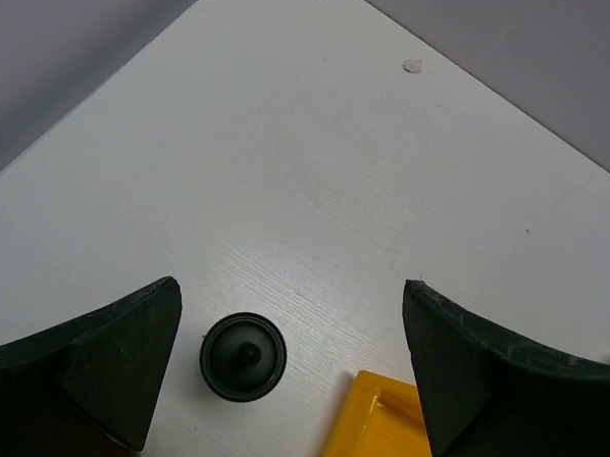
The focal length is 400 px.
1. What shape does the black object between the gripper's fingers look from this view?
It looks round, like a circle.
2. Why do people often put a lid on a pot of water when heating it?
A lid keeps the heat in, so the water boils sooner.
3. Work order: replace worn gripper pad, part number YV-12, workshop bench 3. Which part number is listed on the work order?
Part number YV-12.
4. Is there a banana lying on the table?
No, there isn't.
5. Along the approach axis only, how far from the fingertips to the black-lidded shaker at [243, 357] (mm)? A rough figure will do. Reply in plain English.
The remaining forward travel before the fingers are even with the black-lidded shaker at [243, 357] is 31 mm.
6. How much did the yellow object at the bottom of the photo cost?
The photo doesn't show what it cost, so I can't tell.
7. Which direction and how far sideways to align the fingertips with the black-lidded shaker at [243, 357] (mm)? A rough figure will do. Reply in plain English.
The horizontal offset in the image from the tool tip to the black-lidded shaker at [243, 357] is 37 mm to the left.
